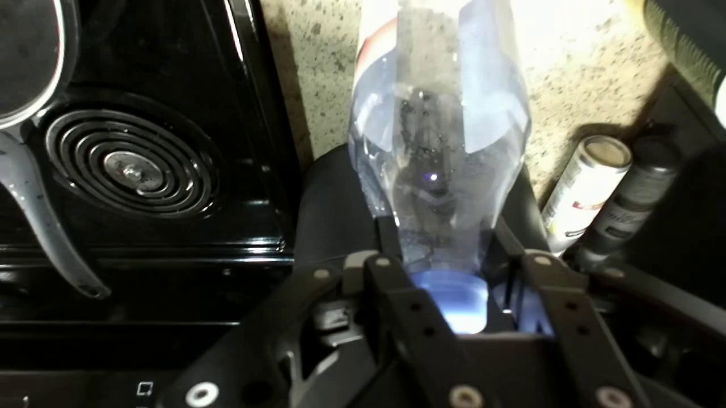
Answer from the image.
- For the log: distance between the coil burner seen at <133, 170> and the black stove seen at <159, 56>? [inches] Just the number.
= 5.2
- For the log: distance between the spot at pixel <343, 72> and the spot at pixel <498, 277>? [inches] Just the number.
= 11.5
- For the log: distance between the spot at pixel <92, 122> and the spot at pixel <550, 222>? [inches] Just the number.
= 19.5
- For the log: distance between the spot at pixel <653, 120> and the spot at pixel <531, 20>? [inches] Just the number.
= 7.1
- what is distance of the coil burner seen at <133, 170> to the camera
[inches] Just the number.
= 16.2
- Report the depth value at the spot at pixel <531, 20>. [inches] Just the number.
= 13.9
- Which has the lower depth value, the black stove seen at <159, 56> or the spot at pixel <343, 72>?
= black stove seen at <159, 56>
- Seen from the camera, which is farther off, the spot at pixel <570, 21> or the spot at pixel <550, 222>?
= spot at pixel <550, 222>
